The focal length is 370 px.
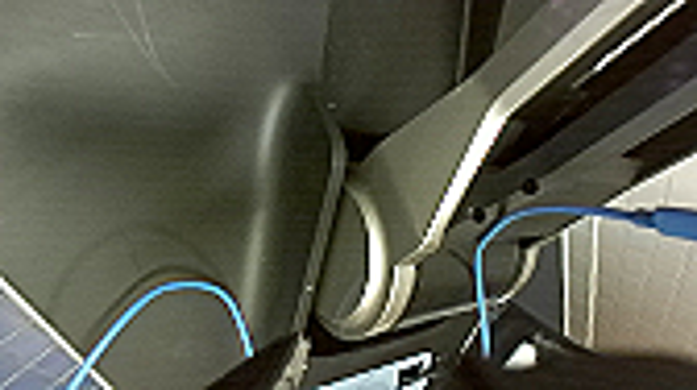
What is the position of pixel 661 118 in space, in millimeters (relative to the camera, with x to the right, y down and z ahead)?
(133, -37, 154)

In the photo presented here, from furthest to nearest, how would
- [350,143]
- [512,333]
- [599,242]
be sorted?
1. [599,242]
2. [512,333]
3. [350,143]

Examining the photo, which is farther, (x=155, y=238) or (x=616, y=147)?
(x=155, y=238)

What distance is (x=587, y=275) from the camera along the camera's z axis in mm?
1495

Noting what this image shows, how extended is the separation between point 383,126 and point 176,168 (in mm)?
191

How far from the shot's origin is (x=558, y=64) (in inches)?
6.83

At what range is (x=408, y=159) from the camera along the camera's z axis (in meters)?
0.222

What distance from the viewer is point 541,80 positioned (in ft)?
0.590

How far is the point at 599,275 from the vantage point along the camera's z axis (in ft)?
4.784

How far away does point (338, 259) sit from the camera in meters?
0.261

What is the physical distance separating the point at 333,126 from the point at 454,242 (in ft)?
0.351

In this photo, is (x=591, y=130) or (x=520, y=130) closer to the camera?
(x=591, y=130)

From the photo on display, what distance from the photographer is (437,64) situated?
0.370 m

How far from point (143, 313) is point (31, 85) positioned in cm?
14.2

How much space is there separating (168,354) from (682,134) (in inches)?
13.67

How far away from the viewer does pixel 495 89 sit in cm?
19.3

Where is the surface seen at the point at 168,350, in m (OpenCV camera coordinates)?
(-0.121, 0.100, 0.255)

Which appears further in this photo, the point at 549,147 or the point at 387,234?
the point at 387,234

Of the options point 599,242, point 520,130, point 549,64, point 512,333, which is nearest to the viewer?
point 549,64

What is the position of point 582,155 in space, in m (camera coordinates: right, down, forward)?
(0.110, -0.023, 0.169)

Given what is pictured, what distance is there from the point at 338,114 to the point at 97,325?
8.95 inches

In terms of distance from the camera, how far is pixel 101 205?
21.1 cm

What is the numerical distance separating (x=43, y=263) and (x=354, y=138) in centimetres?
23.5
